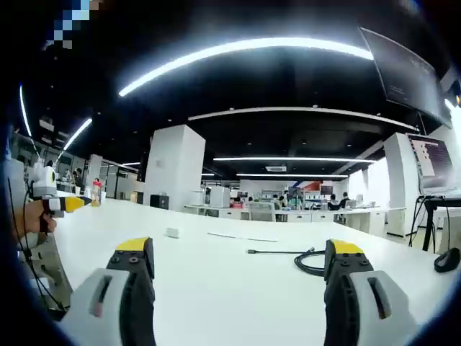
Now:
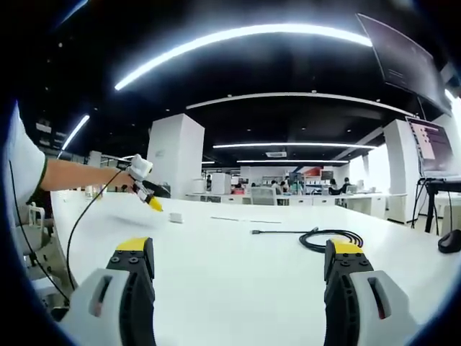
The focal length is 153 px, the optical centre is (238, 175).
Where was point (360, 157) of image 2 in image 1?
[360, 171]
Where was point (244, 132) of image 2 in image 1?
[245, 146]
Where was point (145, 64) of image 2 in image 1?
[149, 72]
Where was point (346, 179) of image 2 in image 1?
[345, 193]
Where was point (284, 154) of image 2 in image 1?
[284, 169]
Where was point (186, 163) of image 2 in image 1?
[186, 175]
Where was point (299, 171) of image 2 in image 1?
[298, 185]
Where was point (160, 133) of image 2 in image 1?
[161, 143]
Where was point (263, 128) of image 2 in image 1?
[264, 142]
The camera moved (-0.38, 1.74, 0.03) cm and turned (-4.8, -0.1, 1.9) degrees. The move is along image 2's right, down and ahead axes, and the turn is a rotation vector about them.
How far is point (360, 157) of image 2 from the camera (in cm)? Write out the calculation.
Match in image 1: (360, 171)
Lens distortion: too large to triangulate
Depth ≈ 487.3 cm
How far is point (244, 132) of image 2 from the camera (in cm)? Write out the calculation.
Match in image 1: (245, 146)
Lens distortion: small
Corrected for the turn = (245, 146) rotated by (4.8, 0.1, -1.9) degrees = (244, 132)
Shift in x = 244 − 244 = 0 px, too small to triangulate
Depth ≈ 457.6 cm
